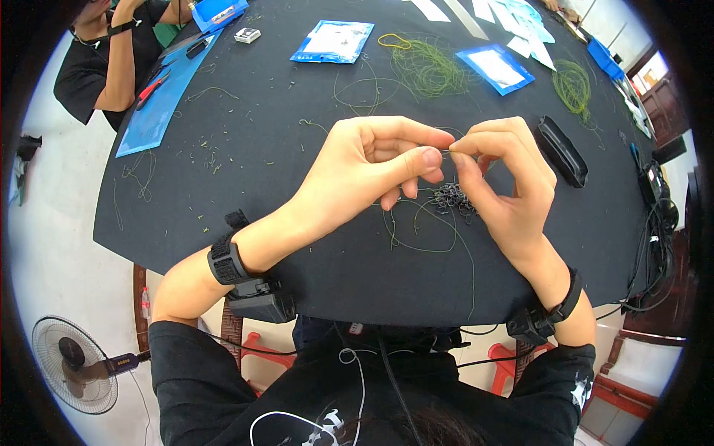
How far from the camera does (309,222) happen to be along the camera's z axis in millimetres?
148

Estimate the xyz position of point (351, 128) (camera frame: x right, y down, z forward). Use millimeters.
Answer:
(-3, -64, 143)

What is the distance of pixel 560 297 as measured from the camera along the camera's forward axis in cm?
15.4

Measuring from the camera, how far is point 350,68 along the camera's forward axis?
0.262m

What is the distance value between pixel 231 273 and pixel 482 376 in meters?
1.169

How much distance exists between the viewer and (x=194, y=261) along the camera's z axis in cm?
17.3

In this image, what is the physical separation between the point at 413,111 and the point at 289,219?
0.658 feet

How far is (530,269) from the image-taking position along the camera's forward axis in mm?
156

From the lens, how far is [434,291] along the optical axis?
21.5 centimetres

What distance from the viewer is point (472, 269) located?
215mm

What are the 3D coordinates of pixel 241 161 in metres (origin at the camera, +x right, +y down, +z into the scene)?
(-0.143, -0.077, 0.249)

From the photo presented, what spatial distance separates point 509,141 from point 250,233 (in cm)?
18.8

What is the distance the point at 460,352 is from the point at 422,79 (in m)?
1.110

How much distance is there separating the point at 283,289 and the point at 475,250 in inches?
8.18

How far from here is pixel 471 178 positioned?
139 mm

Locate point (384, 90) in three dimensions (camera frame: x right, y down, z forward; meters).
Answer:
(0.035, -0.170, 0.251)

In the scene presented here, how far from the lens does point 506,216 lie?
0.136m
